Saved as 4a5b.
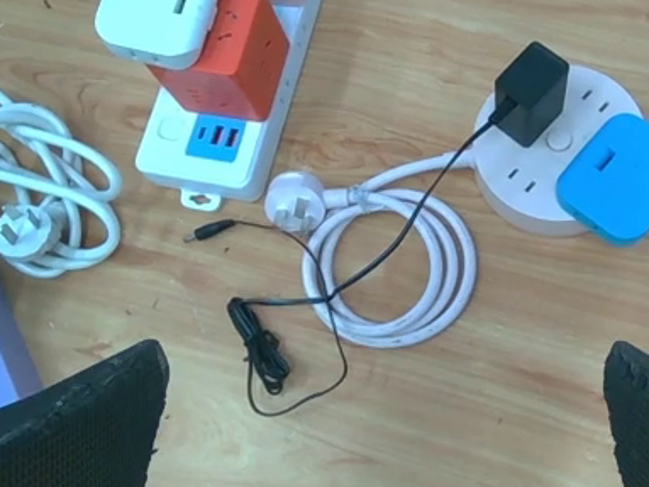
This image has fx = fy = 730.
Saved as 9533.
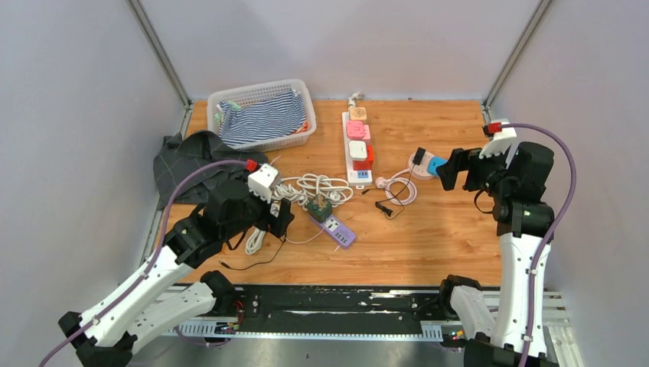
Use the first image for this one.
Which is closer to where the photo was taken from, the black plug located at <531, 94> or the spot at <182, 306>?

the black plug located at <531, 94>

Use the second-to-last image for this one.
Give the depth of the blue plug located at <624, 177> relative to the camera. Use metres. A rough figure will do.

0.38 m

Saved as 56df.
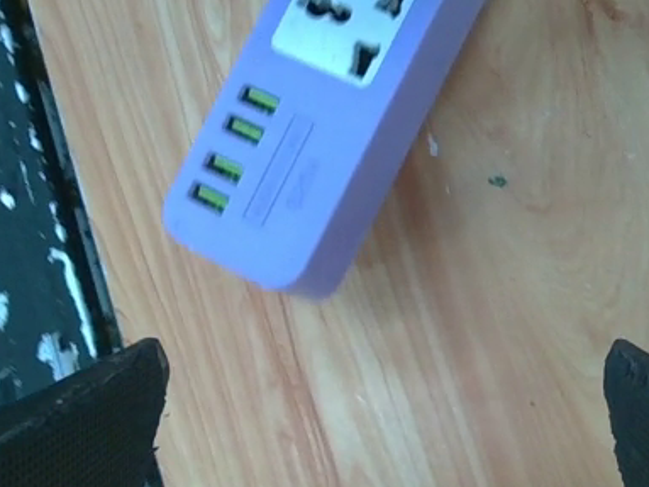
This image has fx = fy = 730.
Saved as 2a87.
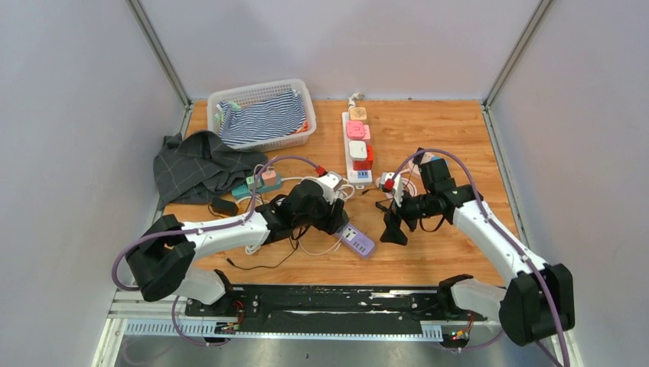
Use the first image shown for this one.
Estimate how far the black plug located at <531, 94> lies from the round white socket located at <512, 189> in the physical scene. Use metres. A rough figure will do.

0.06 m

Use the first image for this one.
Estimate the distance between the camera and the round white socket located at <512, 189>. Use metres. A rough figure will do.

0.41 m

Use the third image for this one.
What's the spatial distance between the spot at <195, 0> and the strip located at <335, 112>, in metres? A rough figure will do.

0.11 m

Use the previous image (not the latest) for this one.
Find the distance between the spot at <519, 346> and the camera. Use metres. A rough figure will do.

0.24 m

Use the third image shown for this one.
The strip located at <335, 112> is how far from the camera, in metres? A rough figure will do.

0.20 m

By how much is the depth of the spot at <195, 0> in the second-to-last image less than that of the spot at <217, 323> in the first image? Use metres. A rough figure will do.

0.18 m

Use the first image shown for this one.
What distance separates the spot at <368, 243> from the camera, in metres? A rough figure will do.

0.45 m

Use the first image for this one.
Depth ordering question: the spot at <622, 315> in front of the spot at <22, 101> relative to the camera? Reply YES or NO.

YES

